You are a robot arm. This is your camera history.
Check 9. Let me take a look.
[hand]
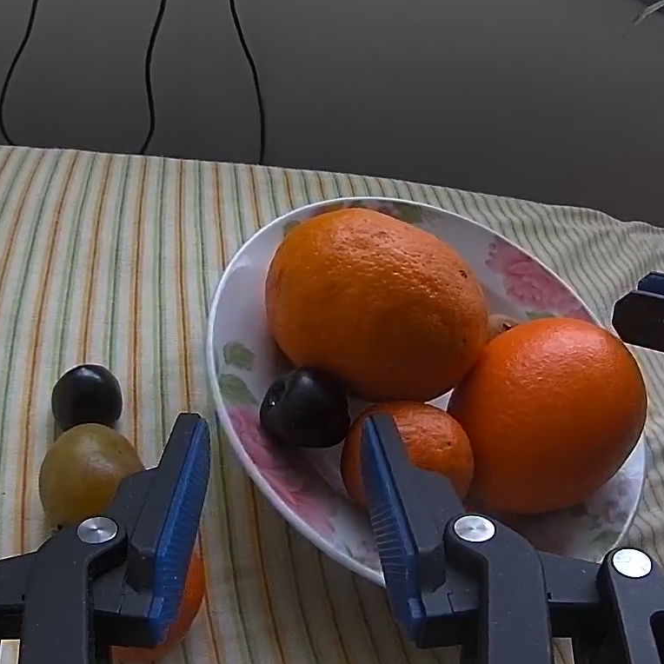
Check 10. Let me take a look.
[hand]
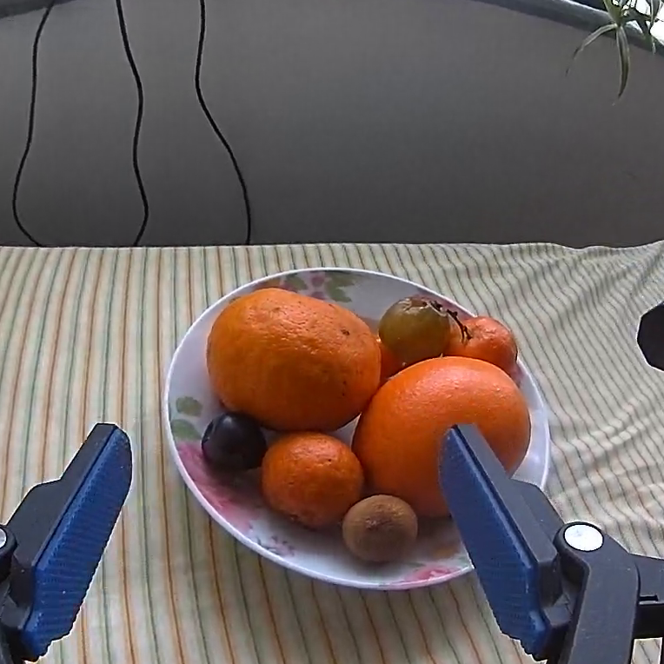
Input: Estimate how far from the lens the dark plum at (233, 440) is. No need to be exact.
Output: 196 millimeters
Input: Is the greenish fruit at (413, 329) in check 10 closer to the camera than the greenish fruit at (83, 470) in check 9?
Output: no
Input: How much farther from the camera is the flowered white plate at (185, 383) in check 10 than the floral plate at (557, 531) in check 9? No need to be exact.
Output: 79 millimeters
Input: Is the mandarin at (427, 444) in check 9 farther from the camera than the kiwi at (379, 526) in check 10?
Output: no
